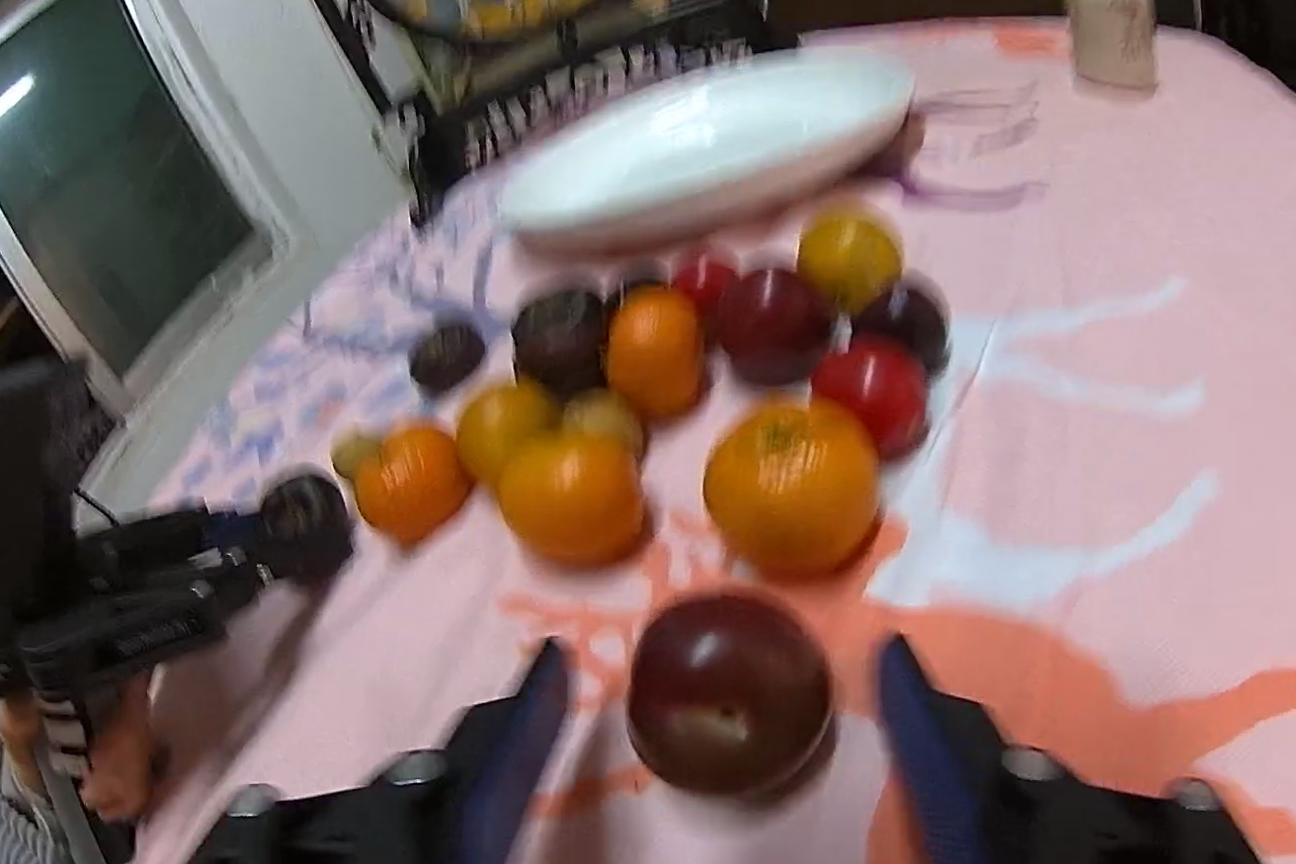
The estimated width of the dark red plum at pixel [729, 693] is 38 millimetres.
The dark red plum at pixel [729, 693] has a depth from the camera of 99 millimetres.
